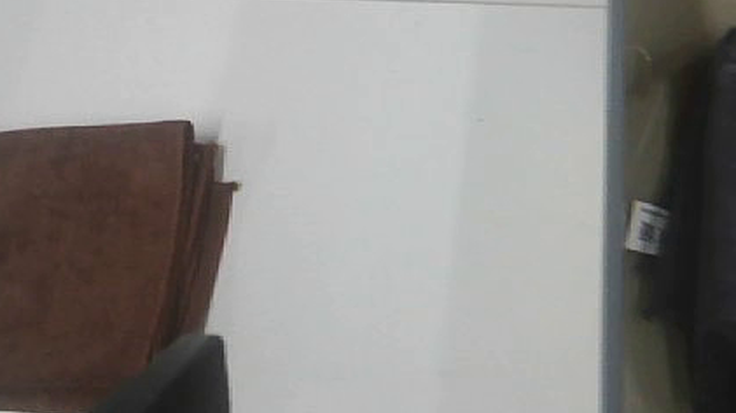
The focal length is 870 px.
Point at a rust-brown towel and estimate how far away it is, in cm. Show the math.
Location: (62, 258)
Endpoints: (64, 128), (64, 412)
Apparent size = 412 − 128 = 284 px
Physical size ≈ 16.6 cm
Distance = focal length × physical size / apparent size = 870 × 16.6 / 284 = 50.9 cm
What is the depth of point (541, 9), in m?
0.571
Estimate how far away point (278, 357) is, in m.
0.473
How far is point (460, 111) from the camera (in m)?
0.538
